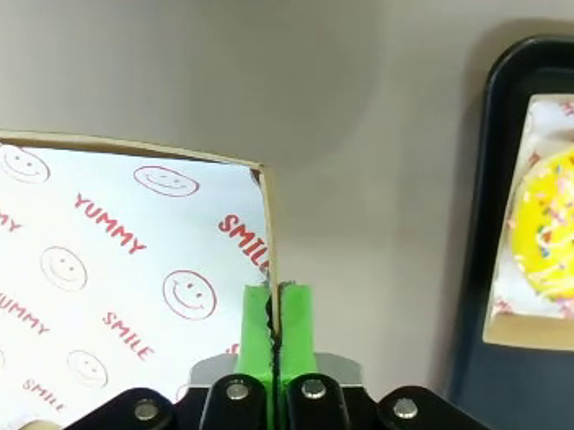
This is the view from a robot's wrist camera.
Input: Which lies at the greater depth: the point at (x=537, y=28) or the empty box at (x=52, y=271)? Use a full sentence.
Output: Of the point at (x=537, y=28) and the empty box at (x=52, y=271), the more distant from the viewpoint is the point at (x=537, y=28).
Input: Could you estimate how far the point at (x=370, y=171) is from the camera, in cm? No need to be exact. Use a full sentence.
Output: The z-distance from the camera to the point at (x=370, y=171) is 33cm.
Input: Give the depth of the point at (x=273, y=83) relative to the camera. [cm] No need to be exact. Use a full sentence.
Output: The point at (x=273, y=83) appears at a camera distance of 32cm.
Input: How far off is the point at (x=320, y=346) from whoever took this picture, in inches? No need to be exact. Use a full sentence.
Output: The estimated depth of the point at (x=320, y=346) from the camera is 15in.
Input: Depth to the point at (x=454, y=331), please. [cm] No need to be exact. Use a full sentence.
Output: The point at (x=454, y=331) sits 37cm from the camera.
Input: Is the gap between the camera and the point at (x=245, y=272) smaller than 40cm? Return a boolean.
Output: true
